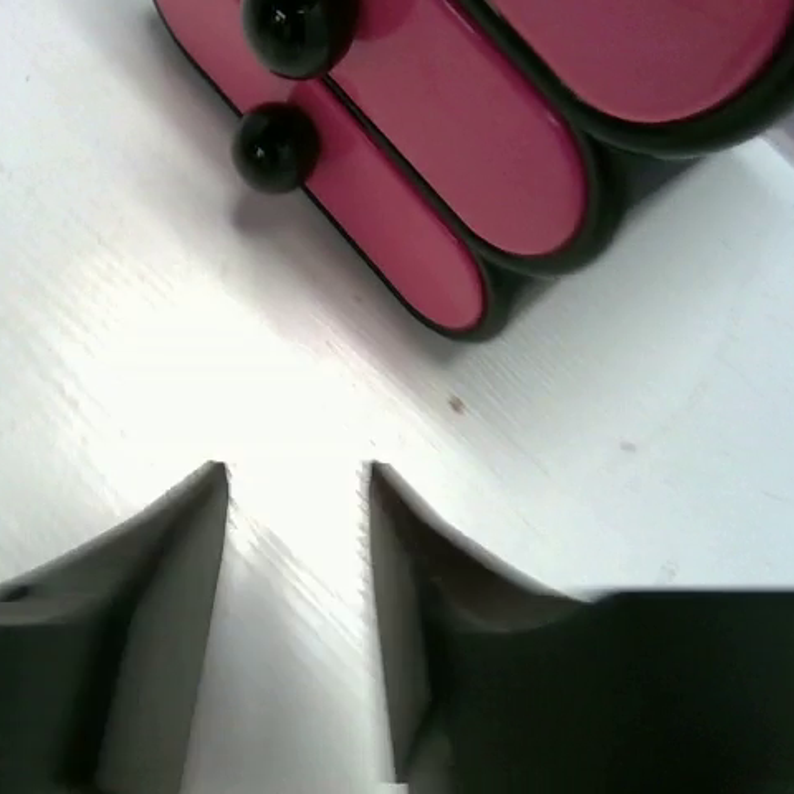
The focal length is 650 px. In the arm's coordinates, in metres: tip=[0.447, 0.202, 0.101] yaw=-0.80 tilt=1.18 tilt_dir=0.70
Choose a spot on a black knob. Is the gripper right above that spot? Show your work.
Black knob: pixel (298, 37)
Where the gripper would land: (264, 518)
Error right in the image ≈ -0.004 m
Error up in the image ≈ 0.109 m
Image right, in the arm's axes = (cos(yaw), sin(yaw)) = (cos(-0.80), sin(-0.80)) = (0.697, -0.717)
Image up, in the arm's axes = (-sin(yaw), cos(yaw)) = (0.717, 0.697)
Move = error right × image right + error up × image up = -0.004 × (0.697, -0.717) + 0.109 × (0.717, 0.697) = (0.075, 0.079) m
New position = tip + move = (0.447, 0.202) + (0.075, 0.079) = (0.522, 0.281) m
Distance to move = √(0.075² + 0.079²) = 0.109 m
Lined up (within 0.02 m)? 0.109 ≥ 0.02, so no
